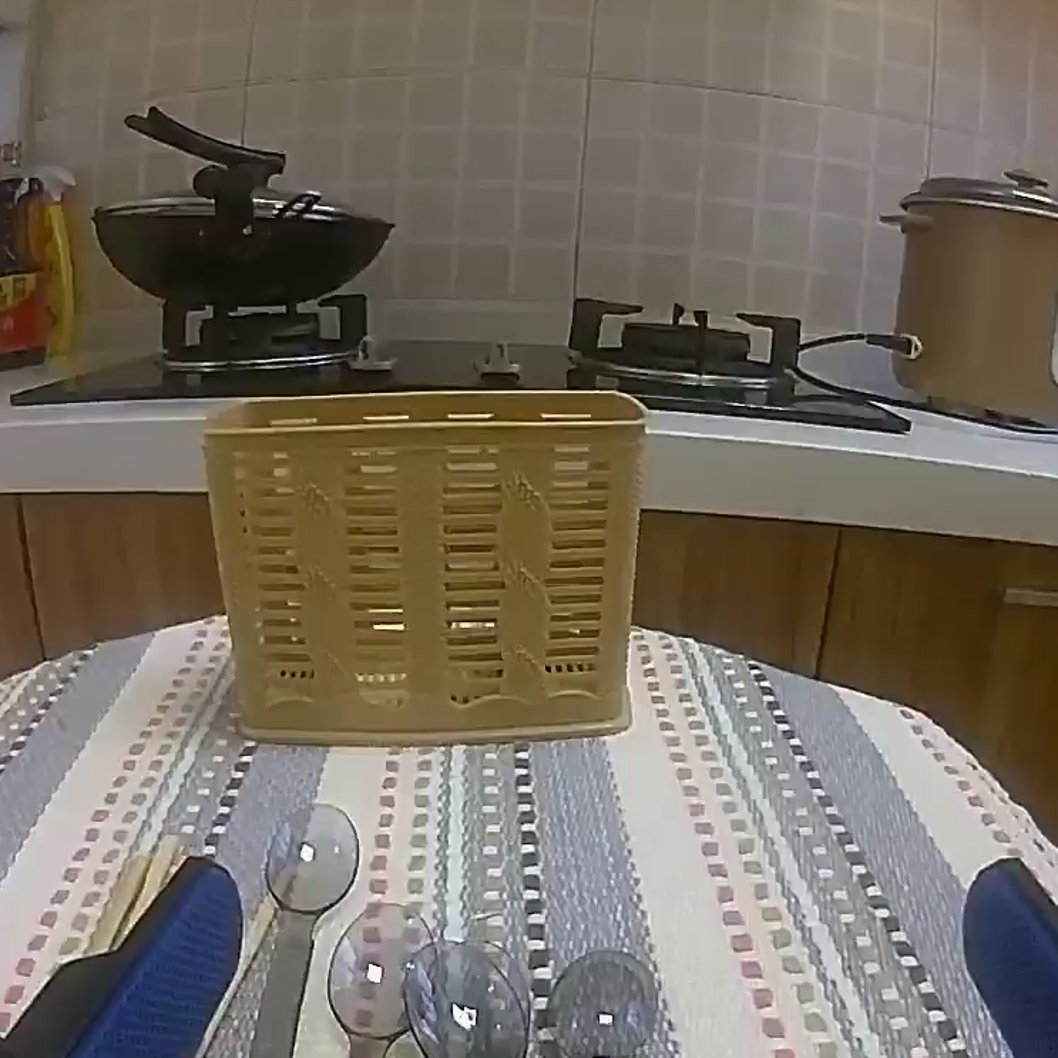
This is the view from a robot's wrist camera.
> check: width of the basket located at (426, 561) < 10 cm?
No.
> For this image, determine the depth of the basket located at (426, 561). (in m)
About 0.349 m.
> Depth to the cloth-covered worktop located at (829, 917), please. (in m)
About 0.292 m.
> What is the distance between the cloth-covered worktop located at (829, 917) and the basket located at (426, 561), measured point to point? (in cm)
About 20.7 cm.
